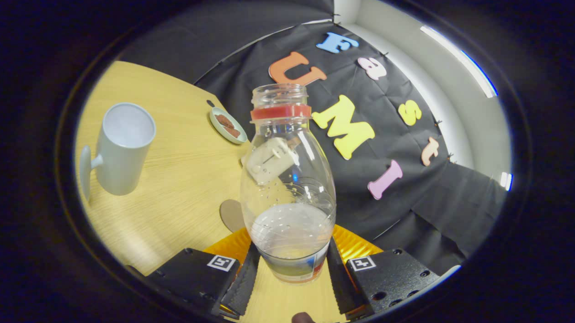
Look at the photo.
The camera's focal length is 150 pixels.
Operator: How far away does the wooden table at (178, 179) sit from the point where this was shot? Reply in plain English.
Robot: Relative to the camera, the wooden table at (178, 179) sits at a depth of 255 millimetres.
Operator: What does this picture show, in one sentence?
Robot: It shows a wide-angle view of a gripper around a clear bottle over a light wooden table, with a mug nearby and colourful letters on a black cloth behind.
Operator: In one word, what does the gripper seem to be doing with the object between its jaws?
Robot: Grasping
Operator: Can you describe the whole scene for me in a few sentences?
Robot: A gripper with black and yellow jaws is at a clear, open bottle with a red ring around its neck and some liquid inside. A pale mug and a small dish sit on a light wooden table. Behind them hangs a black cloth decorated with large colourful letters.
